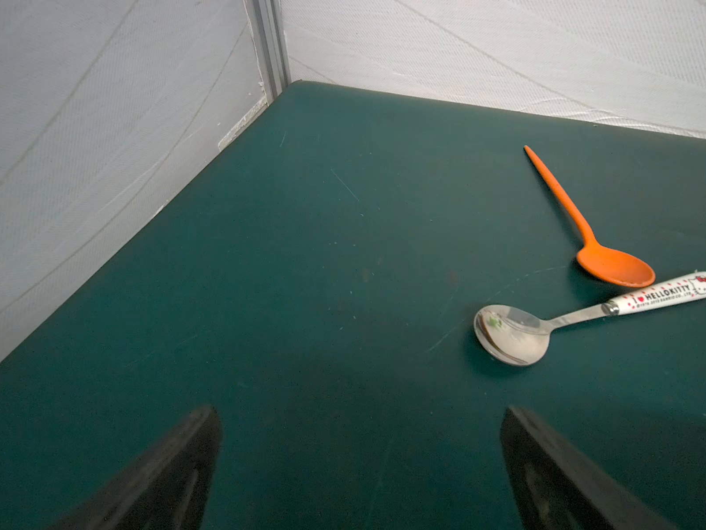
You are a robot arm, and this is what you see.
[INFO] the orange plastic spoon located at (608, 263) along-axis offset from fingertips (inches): 5
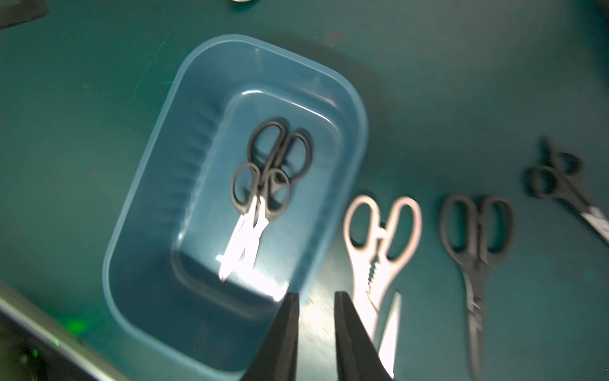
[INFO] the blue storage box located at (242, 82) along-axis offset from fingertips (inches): 7
